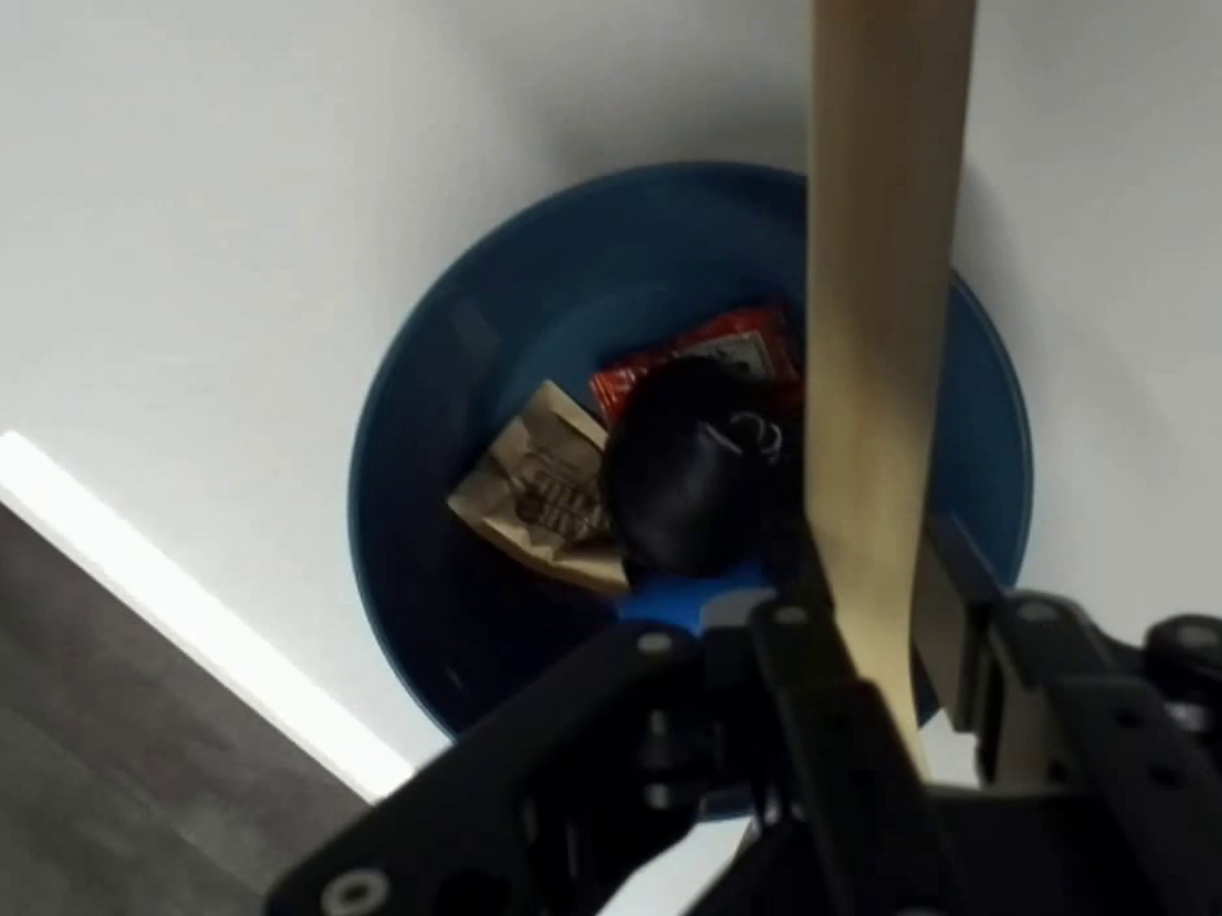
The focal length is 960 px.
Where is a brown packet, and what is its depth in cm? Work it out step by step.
Pixel: (528, 497)
Edges: (495, 440), (617, 544)
Size in pixels = sqrt((617 - 495)^2 + (544 - 440)^2) = 160 px
True size: about 4.7 cm
Depth = focal length * true size / size in pixels = 960 * 4.7 / 160 = 28.2 cm
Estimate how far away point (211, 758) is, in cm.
113.2
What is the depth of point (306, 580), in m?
0.293
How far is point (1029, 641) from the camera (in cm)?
12.1
